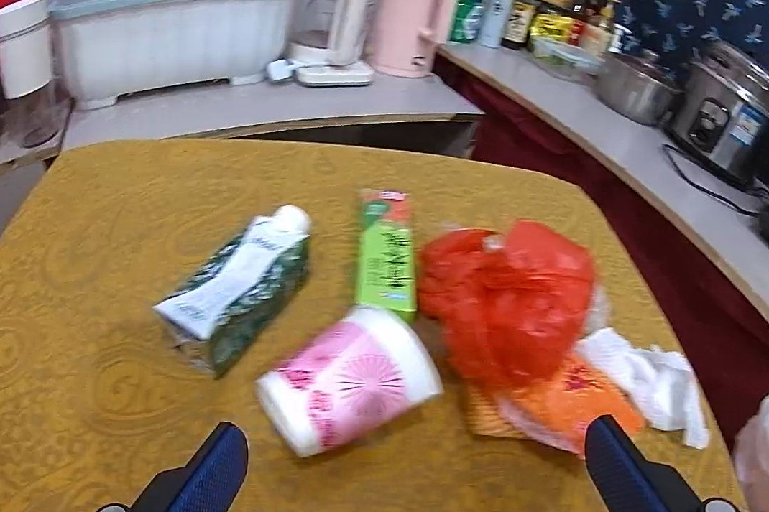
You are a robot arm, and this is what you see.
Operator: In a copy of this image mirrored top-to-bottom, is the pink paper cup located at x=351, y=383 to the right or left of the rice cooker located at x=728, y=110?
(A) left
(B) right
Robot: A
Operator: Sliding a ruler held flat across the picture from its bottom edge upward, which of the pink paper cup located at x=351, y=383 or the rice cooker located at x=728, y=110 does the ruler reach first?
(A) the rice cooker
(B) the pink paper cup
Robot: B
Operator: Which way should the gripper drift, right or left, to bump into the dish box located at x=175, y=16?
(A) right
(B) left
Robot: B
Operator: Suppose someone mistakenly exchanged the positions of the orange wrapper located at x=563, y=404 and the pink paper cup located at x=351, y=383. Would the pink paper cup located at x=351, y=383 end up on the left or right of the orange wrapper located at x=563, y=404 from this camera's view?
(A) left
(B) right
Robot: B
